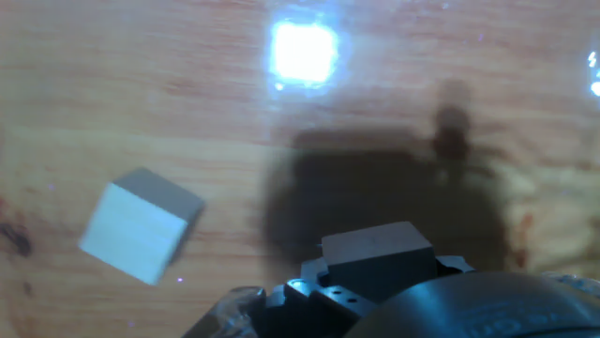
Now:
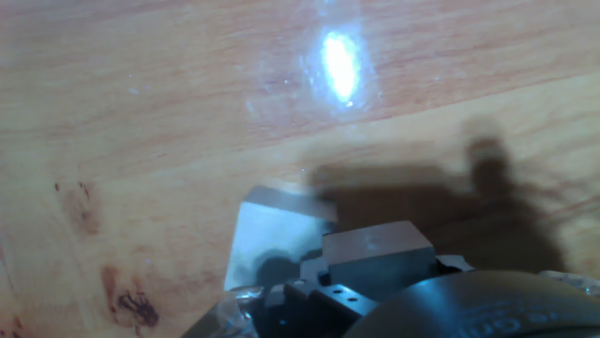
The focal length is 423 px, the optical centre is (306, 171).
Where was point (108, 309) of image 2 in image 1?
out of view
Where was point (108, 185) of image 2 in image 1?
[14, 129]
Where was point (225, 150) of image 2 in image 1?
[123, 129]
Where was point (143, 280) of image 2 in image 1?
[26, 217]
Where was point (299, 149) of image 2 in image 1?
[186, 147]
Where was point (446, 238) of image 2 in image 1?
[286, 252]
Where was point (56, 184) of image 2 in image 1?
out of view
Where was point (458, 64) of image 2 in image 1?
[332, 118]
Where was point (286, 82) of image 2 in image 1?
[189, 89]
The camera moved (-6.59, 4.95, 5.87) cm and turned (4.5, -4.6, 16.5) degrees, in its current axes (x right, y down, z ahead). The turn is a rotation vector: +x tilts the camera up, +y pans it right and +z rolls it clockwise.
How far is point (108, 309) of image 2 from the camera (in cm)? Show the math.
Same point in image 1: out of view, so can't triangulate
Estimated depth: about 32.9 cm
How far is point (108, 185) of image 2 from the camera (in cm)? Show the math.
Same point in image 1: (14, 129)
Lens distortion: small
With the camera's turn undone = (14, 129) rotated by (-4.5, 4.6, -16.5) degrees = (65, 239)
Shift in y = 239 - 185 = 54 px
Pixels from centre = 239 - 171 = 68 px
Depth = (focal length * move down - pixels from centre * move ahead) / shift = (423 * 4.95 - 68 * 5.87) / 54 = (2093.85 - 399.16) / 54 = 1694.69 / 54 = 31.4 cm
